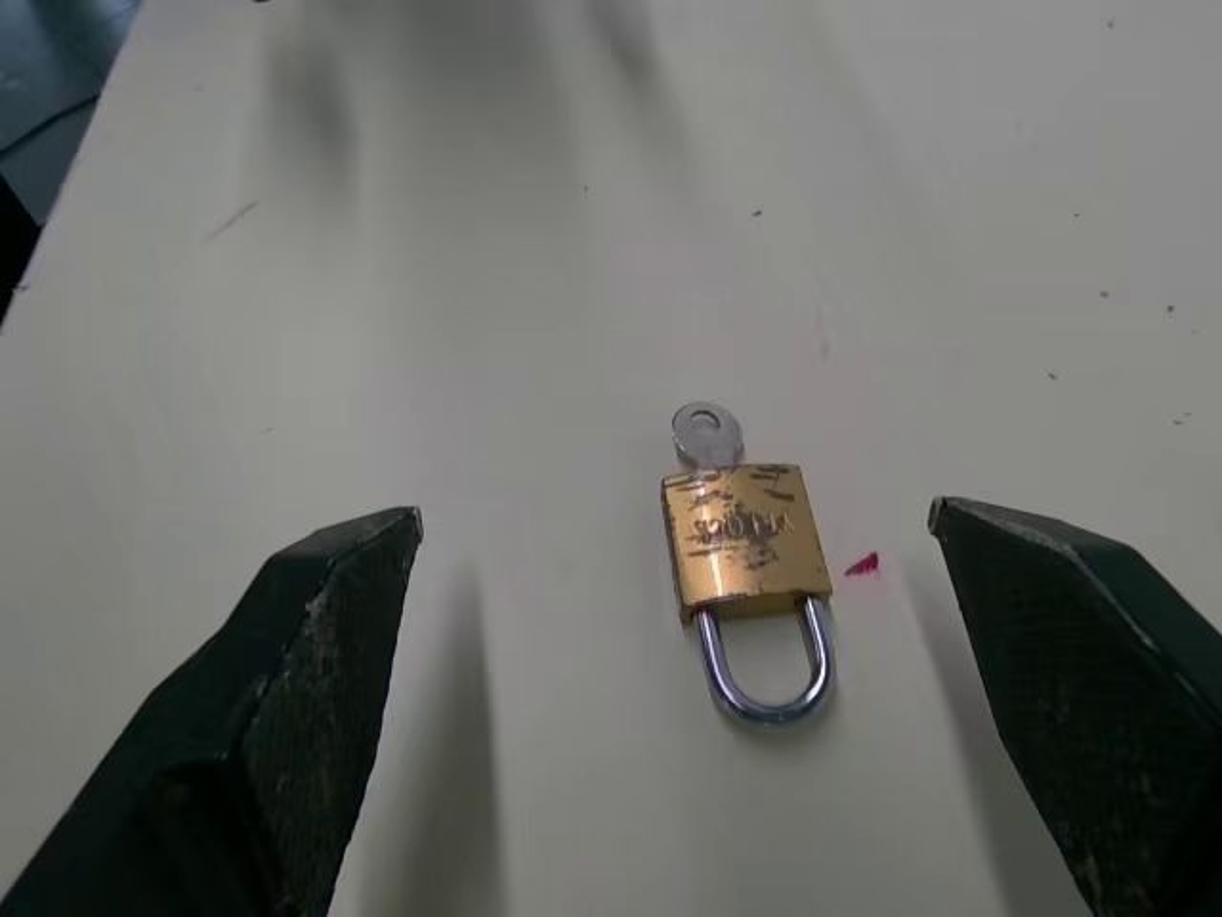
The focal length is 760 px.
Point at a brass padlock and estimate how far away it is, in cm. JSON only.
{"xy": [739, 520], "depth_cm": 12.1}
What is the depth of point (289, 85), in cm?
20.2
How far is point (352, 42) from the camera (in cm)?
21.2
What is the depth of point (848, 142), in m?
0.188
